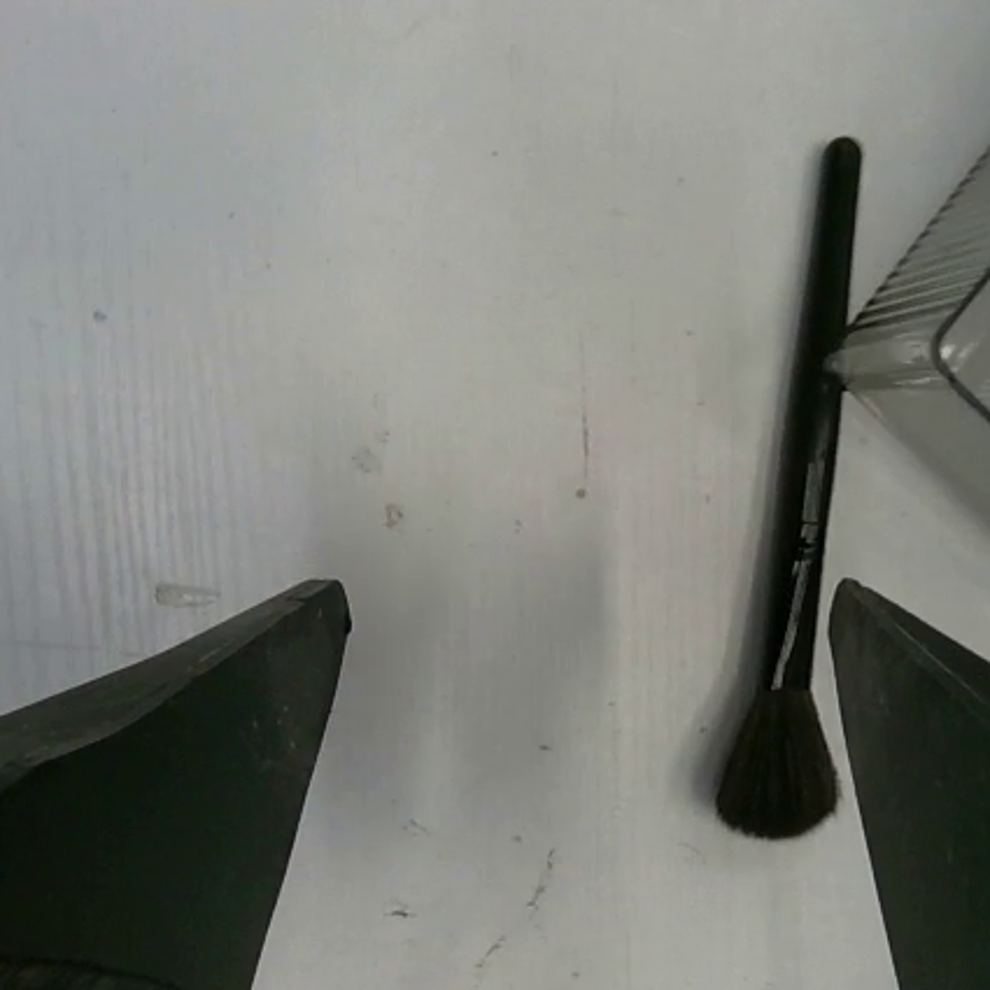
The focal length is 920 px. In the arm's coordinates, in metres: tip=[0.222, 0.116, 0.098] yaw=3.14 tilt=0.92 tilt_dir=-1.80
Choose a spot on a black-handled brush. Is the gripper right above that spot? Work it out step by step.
Black-handled brush: pixel (779, 783)
Going straight down, the gripper lands at: (500, 567)
Gap right in the picture ≈ 0.073 m
Gap up in the picture ≈ -0.058 m
Picture right, in the arm's axes = (cos(yaw), sin(yaw)) = (cos(3.14), sin(3.14)) = (-1.000, 0.002)
Picture up, in the arm's axes = (-sin(yaw), cos(yaw)) = (-0.002, -1.000)
Move = gap right × picture right + gap up × picture up = 0.073 × (-1.000, 0.002) + (-0.058) × (-0.002, -1.000) = (-0.073, 0.058) m
New position = tip + move = (0.222, 0.116) + (-0.073, 0.058) = (0.149, 0.174) m
Distance to move = √((-0.073)² + 0.058²) = 0.093 m
Lined up (within 0.02 m)? 0.093 ≥ 0.02, so no
